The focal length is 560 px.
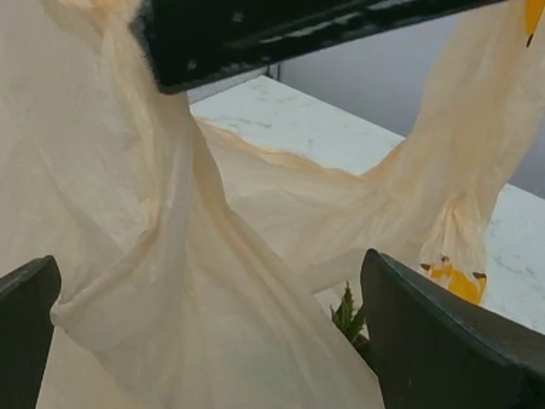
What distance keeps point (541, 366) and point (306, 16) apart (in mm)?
56

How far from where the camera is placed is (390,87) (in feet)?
2.911

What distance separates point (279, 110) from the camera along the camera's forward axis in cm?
88.6

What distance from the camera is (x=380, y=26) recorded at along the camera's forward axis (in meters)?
0.073

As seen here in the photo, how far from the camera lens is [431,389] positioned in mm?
108

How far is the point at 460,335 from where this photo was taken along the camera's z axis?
98mm

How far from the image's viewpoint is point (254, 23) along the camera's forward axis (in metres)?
0.076

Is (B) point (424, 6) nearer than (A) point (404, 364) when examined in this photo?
Yes

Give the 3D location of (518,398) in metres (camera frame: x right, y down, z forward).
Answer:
(0.033, 0.026, 0.078)

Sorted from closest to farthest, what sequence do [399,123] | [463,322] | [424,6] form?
[424,6] < [463,322] < [399,123]

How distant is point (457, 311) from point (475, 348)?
16 mm

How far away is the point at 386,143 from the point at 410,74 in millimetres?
116

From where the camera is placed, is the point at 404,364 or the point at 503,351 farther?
the point at 404,364

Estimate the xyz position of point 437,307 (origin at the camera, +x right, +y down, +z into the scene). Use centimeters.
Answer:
(3.1, 1.9, 11.0)

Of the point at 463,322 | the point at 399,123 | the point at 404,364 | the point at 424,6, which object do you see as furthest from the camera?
the point at 399,123

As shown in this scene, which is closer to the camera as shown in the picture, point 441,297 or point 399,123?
point 441,297

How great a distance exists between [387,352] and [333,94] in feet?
2.836

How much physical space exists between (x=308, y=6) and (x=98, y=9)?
48mm

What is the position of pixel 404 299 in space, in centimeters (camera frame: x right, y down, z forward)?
(2.8, 2.0, 12.3)

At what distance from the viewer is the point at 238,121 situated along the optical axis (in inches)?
33.35

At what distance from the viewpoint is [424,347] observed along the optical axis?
11.3 centimetres

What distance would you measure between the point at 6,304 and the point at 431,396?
0.279 feet

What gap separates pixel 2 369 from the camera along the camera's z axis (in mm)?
106
